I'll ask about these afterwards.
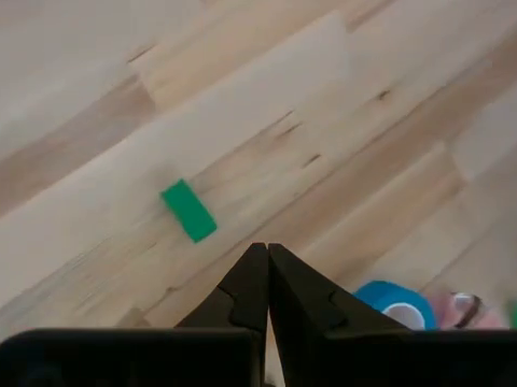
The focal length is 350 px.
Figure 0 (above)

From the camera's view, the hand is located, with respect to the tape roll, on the left.
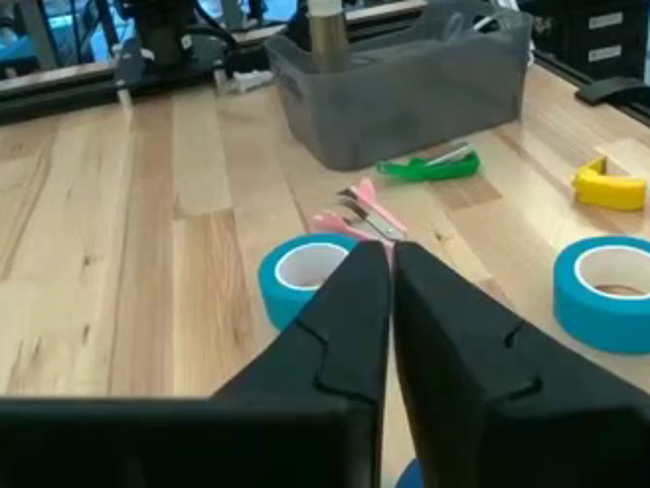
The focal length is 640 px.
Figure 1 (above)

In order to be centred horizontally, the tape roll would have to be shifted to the left.
